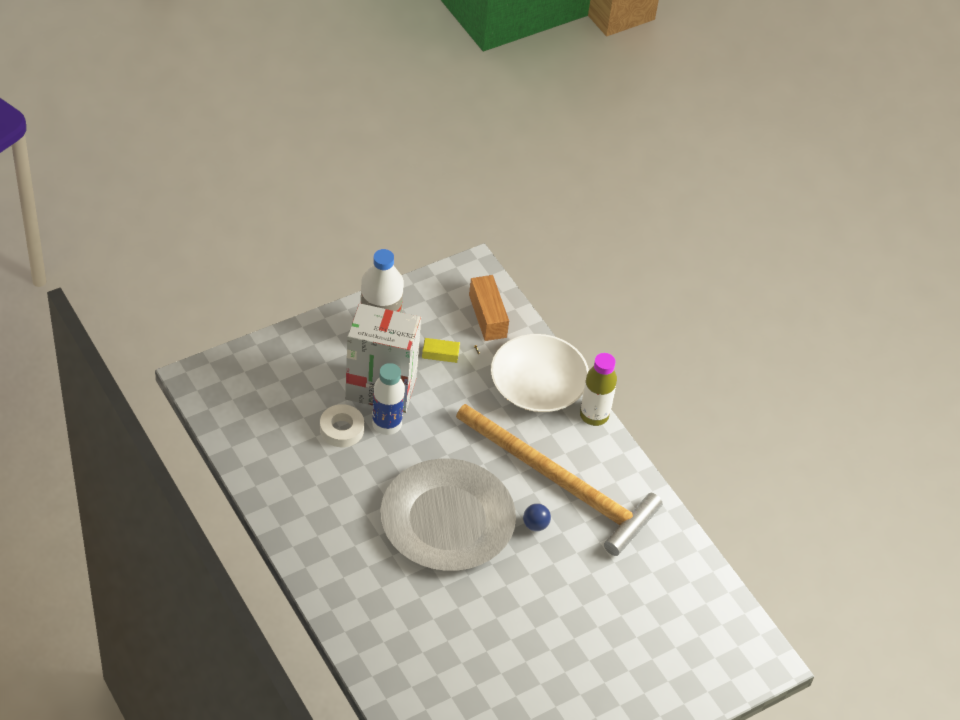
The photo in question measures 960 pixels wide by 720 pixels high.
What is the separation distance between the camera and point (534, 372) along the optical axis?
296.0cm

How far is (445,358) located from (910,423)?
1.413 metres

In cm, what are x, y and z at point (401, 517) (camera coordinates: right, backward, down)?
(-11.1, -277.0, 22.3)

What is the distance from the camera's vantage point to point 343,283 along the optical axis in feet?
13.555

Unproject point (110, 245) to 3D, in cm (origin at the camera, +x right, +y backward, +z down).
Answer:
(-78.3, -414.9, -24.3)

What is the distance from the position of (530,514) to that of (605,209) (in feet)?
5.490

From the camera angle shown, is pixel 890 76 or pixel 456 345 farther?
pixel 890 76

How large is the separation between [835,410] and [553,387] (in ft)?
4.068

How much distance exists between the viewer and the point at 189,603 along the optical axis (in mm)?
2593

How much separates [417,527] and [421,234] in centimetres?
155.5

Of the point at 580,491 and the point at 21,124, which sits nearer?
the point at 580,491

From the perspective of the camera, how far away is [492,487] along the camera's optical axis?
2810 mm

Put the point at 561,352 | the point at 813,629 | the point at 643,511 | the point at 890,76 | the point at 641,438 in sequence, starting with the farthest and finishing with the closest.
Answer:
the point at 890,76 → the point at 641,438 → the point at 813,629 → the point at 561,352 → the point at 643,511

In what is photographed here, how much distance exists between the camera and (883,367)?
409.9 cm

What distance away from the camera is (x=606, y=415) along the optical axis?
9.510 feet

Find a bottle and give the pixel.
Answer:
(388, 400)

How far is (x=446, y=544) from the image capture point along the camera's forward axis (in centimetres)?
275.3

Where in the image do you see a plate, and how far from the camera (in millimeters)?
[448, 514], 2785 millimeters

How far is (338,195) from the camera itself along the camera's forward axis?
14.074 feet
